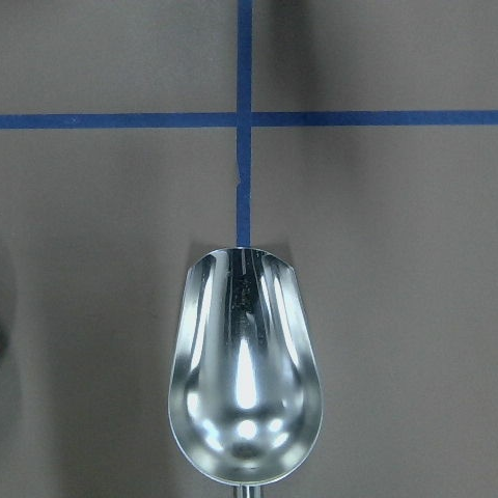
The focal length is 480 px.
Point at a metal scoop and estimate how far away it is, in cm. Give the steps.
Pixel: (245, 396)
Edges: (172, 372), (317, 372)
Apparent size = 317 - 172 = 145 px
Real size: about 9.7 cm
Distance = focal length * real size / apparent size = 480 * 9.7 / 145 = 32.1 cm
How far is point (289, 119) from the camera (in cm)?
33.2
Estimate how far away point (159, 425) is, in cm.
34.4
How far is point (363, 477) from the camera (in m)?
0.341
